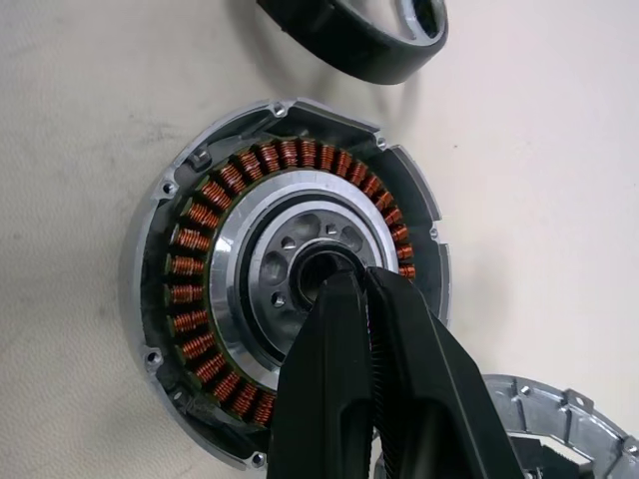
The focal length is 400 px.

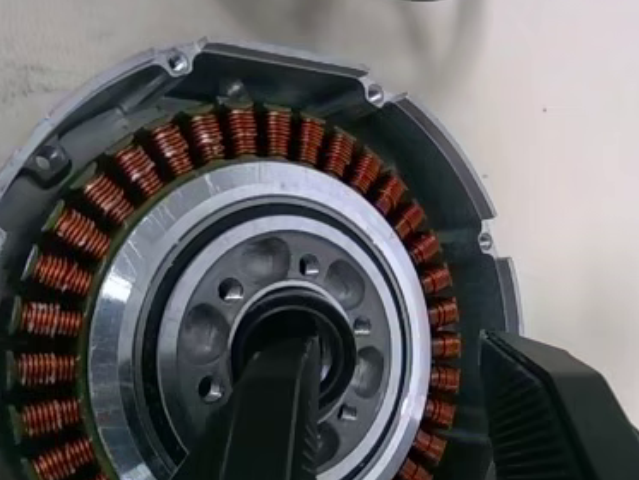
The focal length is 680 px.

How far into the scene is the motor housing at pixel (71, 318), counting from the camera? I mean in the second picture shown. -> 9.1cm.
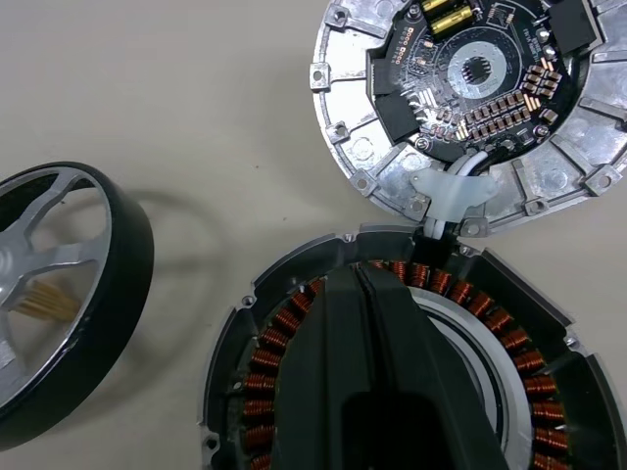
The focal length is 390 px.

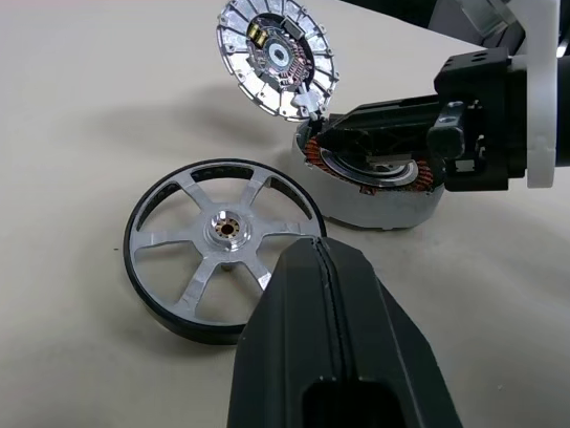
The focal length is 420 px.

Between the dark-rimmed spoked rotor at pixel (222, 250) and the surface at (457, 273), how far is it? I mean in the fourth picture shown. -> 12.6cm.
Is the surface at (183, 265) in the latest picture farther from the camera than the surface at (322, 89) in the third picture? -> Yes.
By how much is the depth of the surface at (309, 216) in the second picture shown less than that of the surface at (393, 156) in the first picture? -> 2.0cm.
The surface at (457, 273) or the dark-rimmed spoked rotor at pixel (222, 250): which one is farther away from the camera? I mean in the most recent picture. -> The surface at (457, 273).
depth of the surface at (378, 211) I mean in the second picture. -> 11.1cm.
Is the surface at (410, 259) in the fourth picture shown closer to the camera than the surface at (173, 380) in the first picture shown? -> No.
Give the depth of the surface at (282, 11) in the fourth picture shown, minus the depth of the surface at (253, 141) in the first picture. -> 15.4cm.
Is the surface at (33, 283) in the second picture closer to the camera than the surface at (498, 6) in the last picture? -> Yes.
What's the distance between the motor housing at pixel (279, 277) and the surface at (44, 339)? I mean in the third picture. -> 8.6cm.
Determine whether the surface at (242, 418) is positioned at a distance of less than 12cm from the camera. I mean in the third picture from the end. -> Yes.
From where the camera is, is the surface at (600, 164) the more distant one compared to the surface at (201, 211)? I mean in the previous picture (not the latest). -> No.
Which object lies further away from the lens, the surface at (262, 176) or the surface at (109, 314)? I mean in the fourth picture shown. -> The surface at (262, 176).
